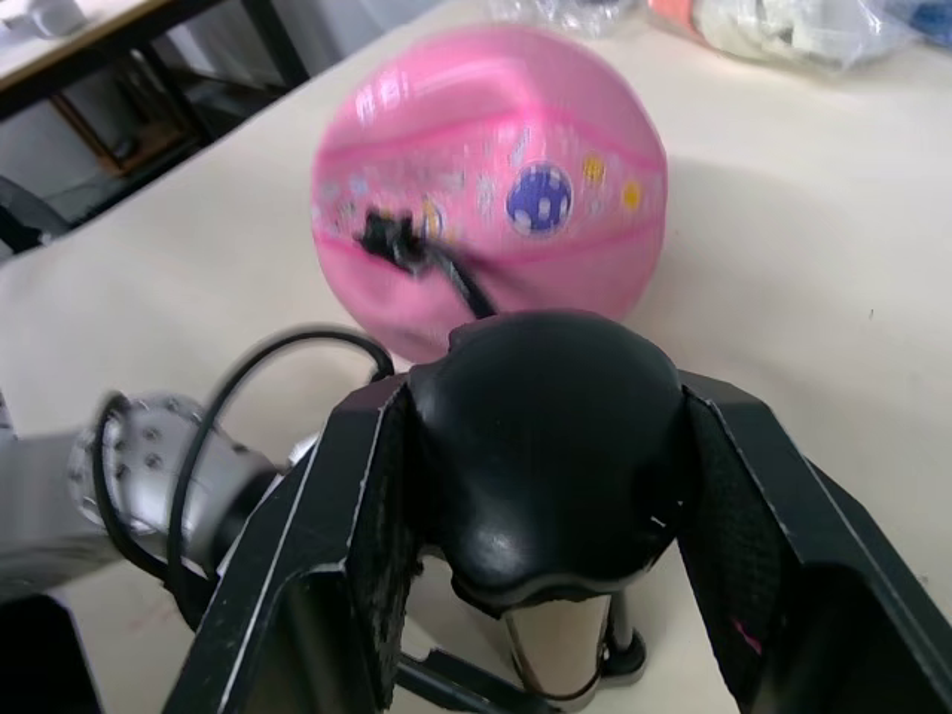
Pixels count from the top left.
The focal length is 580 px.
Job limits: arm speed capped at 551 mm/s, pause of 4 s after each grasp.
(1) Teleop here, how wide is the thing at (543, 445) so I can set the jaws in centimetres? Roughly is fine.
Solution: ~3 cm
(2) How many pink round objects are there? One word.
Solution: One
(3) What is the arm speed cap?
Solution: 551 mm/s
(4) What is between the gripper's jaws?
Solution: A shiny black rounded object
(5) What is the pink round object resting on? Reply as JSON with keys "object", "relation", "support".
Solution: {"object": "pink round object", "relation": "on", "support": "pale tabletop"}
